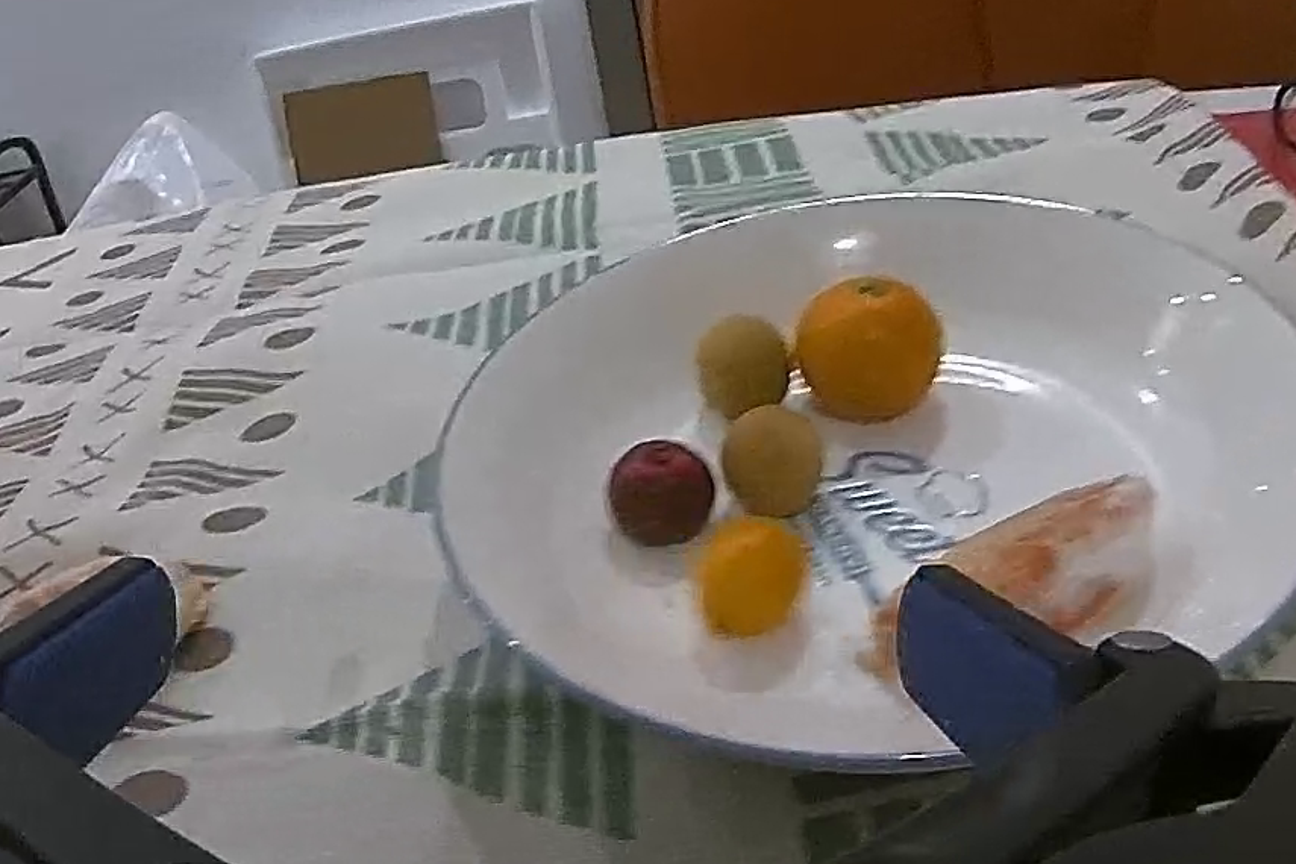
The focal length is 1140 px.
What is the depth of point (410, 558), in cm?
27.8
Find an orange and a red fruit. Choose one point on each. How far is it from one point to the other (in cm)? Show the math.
Orange: at (872, 341), depth ≈ 27.2 cm
Red fruit: at (661, 491), depth ≈ 25.5 cm
Offset in the image plane ≈ 6.4 cm
Depth offset = 27.2 − 25.5 = 1.7 cm
Straight-line distance = √(offset in the image plane² + depth offset²) = √(6.4² + 1.7²) = 6.6 cm
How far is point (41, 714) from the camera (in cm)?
9.5
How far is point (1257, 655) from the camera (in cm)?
18.9
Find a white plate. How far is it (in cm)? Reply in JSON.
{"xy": [1099, 347], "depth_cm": 26.8}
